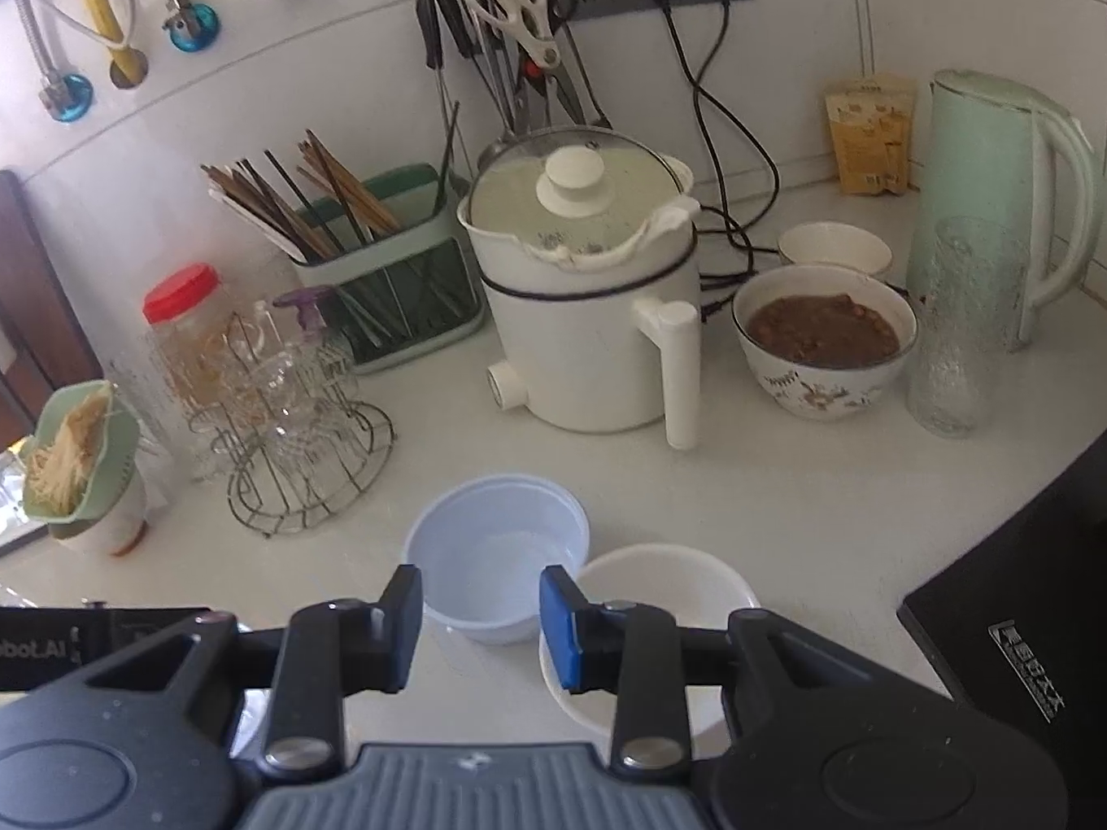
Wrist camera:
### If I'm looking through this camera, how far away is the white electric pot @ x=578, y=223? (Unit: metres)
0.404

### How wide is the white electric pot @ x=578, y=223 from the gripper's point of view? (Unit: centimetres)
15.7

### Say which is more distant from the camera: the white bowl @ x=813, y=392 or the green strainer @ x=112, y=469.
green strainer

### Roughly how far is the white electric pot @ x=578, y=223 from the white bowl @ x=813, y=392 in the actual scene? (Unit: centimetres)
20.7

